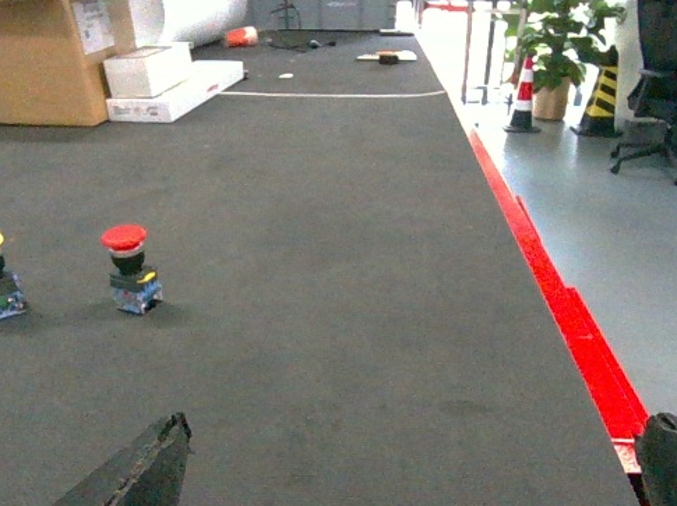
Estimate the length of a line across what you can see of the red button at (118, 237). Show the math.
Actual size ~ 3.8 cm
Edge pixels: (101, 237), (145, 237)
Apparent size = 145 - 101 = 44 px
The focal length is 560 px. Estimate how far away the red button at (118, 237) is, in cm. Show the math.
Depth = focal length * actual size / apparent size = 560 * 3.8 / 44 = 48.4 cm
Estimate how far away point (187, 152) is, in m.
1.00
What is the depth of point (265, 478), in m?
0.37
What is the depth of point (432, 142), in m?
1.06
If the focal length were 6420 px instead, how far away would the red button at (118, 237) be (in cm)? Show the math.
Depth = focal length * actual size / apparent size = 6420 * 3.8 / 44 = 554.5 cm
